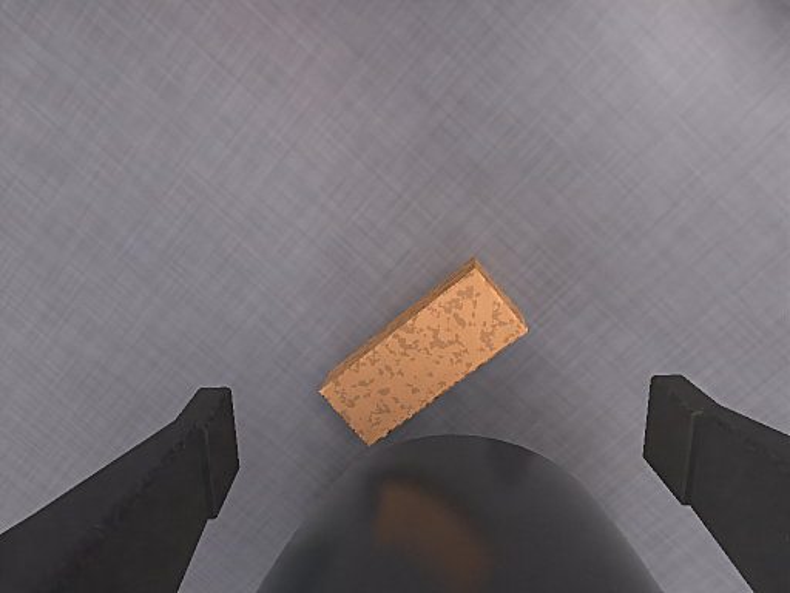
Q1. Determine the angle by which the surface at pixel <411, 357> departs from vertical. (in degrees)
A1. 90

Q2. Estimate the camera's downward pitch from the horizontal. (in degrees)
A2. 74

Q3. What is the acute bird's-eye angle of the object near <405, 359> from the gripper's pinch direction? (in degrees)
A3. 39

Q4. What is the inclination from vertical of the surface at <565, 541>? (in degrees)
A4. 5

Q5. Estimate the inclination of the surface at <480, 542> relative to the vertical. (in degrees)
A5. 3

